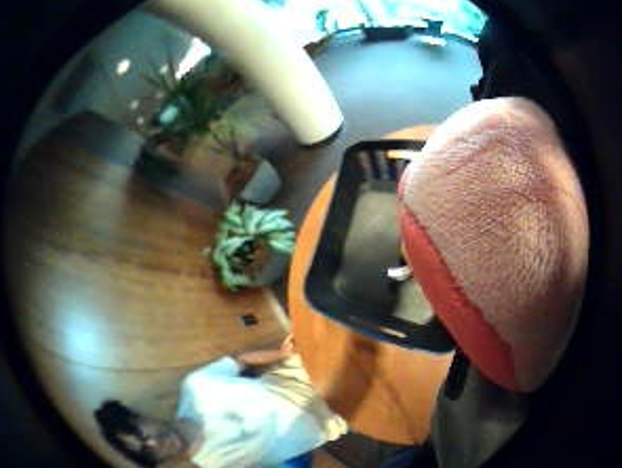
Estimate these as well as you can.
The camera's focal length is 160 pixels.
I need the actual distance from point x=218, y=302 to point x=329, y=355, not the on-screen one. My estimate is 80.6 cm.
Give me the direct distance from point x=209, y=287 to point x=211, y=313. Looks like 19.5 cm.
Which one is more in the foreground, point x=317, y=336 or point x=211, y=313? Going with point x=317, y=336.
